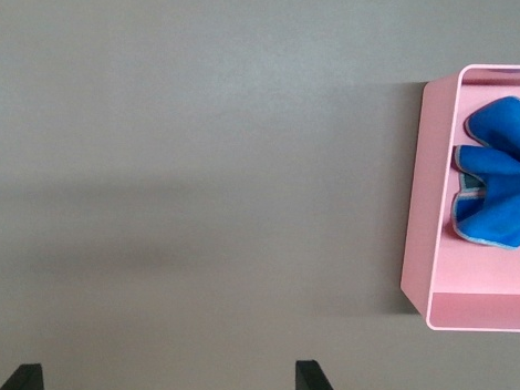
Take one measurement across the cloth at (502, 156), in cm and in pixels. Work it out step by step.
Physical span ≈ 19.4 cm
Edges: (500, 247), (504, 97)
Span in pixels = √((504 − 500)² + (247 − 97)²) = 150 px
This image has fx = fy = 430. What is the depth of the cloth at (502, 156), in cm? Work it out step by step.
Distance from the camera = focal length × physical span / span in pixels = 430 × 19.4 / 150 = 55.6 cm
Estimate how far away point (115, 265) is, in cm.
64.1
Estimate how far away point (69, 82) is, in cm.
58.7
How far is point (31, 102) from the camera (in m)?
0.595
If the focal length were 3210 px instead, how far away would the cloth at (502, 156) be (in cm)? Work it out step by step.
Distance from the camera = focal length × physical span / span in pixels = 3210 × 19.4 / 150 = 415.2 cm
